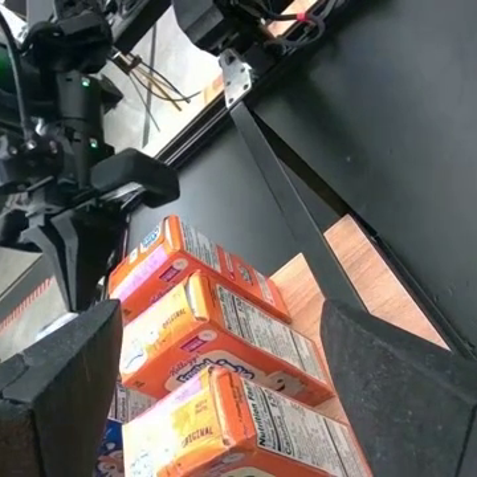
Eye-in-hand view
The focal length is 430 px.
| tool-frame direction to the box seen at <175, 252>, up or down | down |
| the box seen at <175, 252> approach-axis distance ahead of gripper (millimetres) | 164 |
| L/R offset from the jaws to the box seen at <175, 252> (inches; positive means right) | -0.6 |
